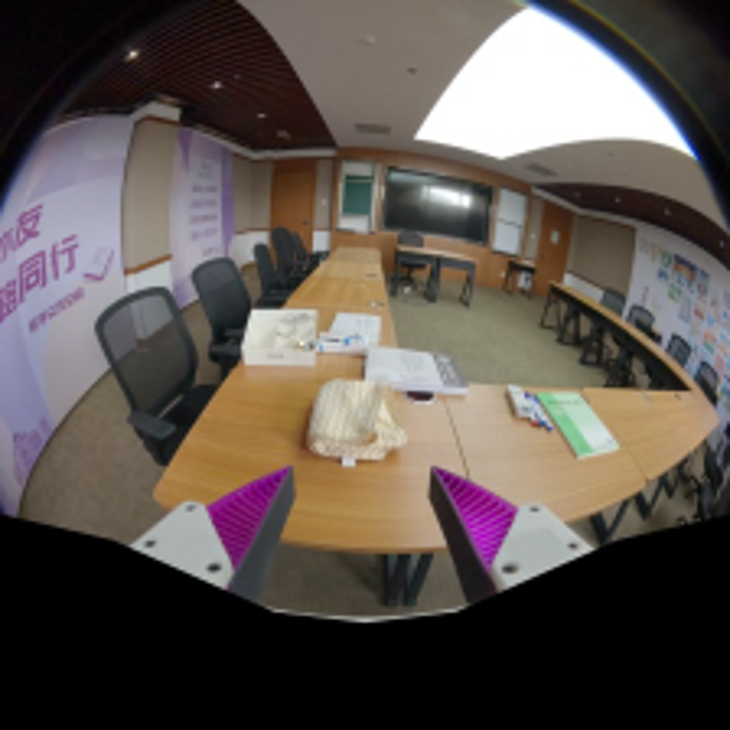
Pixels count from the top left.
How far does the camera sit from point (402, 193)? About 495.4 centimeters from the camera.
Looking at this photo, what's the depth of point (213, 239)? I'd estimate 354.8 centimeters.
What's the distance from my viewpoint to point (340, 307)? Around 128.7 centimeters.
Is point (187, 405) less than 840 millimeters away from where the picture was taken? No
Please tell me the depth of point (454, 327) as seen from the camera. Close to 337.5 centimeters.
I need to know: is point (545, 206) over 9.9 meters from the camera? No
